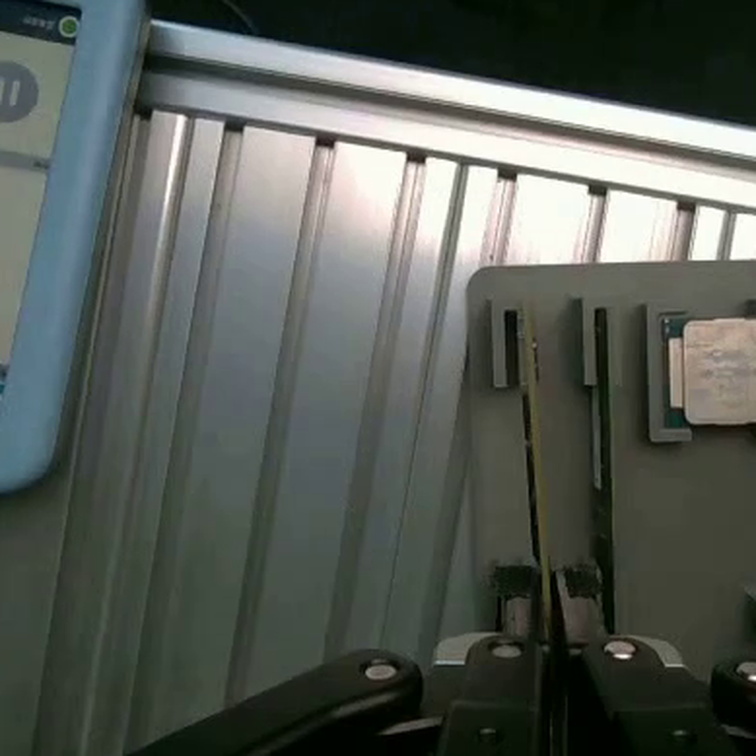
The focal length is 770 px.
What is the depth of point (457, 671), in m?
0.103
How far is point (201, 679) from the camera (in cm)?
32.8
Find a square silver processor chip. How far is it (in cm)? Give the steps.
Position in the image: (735, 366)
Edges: (733, 319), (733, 424)
Size in the image = 424 - 319 = 105 px
True size ≈ 4.3 cm
Distance from the camera = focal length × true size / size in the image = 770 × 4.3 / 105 = 31.5 cm
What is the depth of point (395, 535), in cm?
33.0
